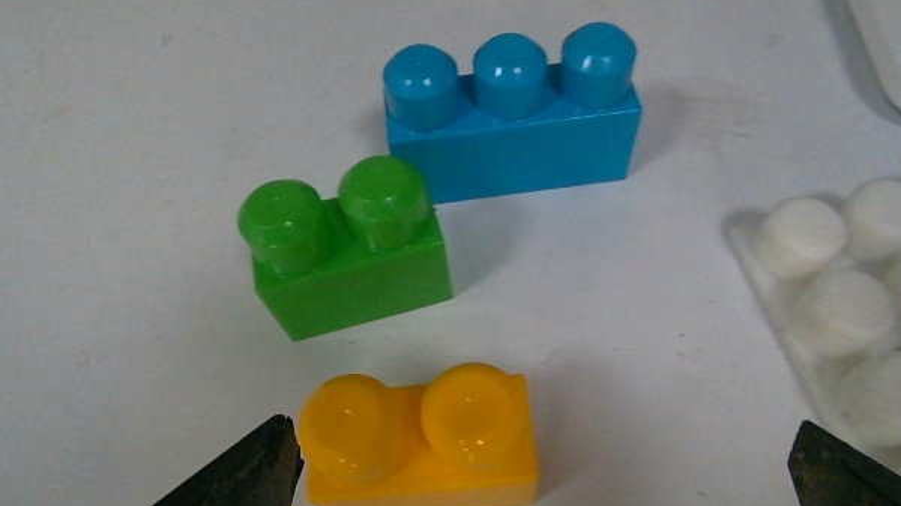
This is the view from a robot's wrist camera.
Along the gripper's forward direction, how far do the fingertips have left to the yellow block at (445,446)?
[a] 23 millimeters
[b] 33 millimeters
[c] 49 millimeters
b
In the image from the wrist camera, what shift lines the gripper up on the yellow block at (445,446)?
[a] 18 millimeters to the left, 31 millimeters up
[b] 18 millimeters to the left, 31 millimeters down
b
